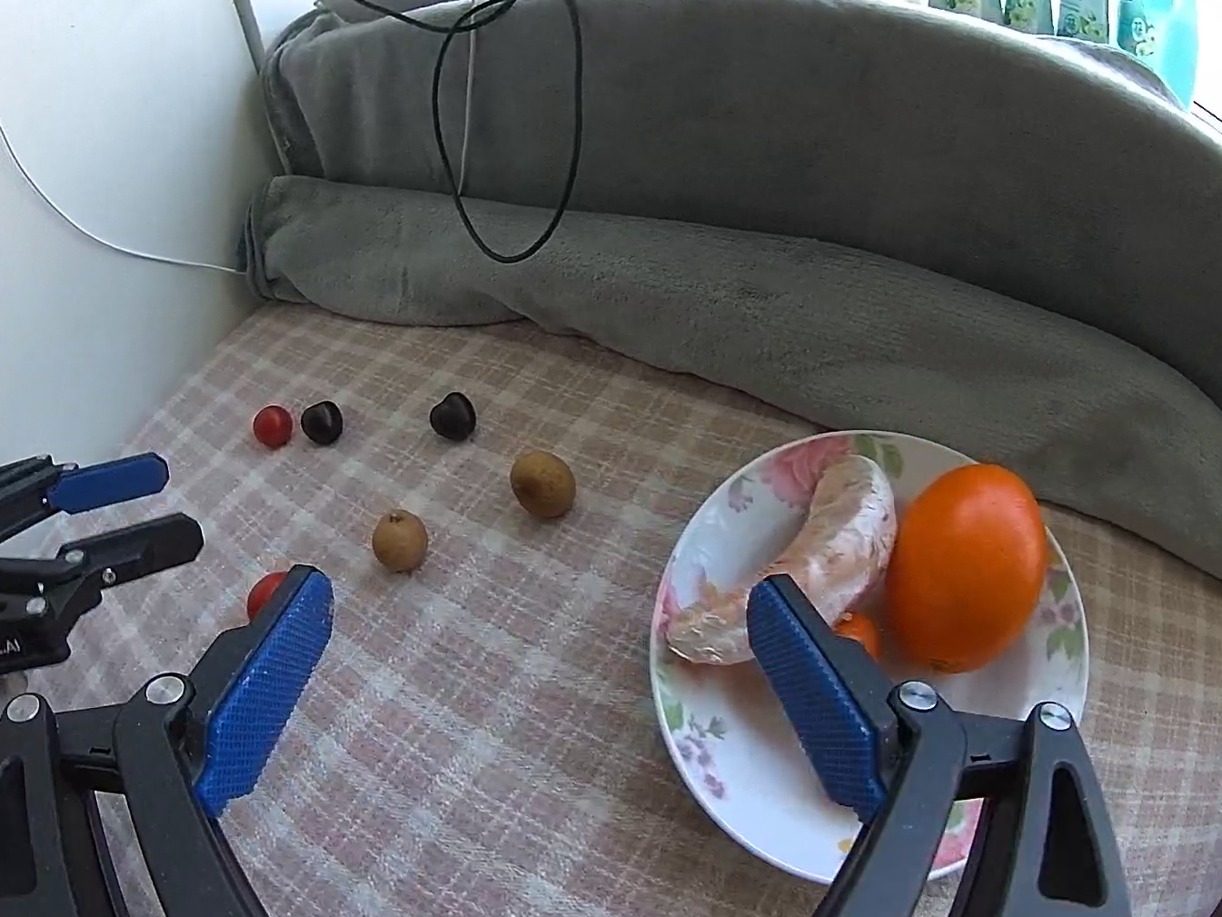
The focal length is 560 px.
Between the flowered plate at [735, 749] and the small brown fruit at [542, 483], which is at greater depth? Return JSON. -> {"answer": "small brown fruit"}
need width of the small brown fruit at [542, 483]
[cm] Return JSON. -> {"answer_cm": 3.2}
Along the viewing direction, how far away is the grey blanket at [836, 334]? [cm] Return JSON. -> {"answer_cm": 23.2}
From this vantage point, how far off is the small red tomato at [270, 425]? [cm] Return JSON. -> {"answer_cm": 30.6}
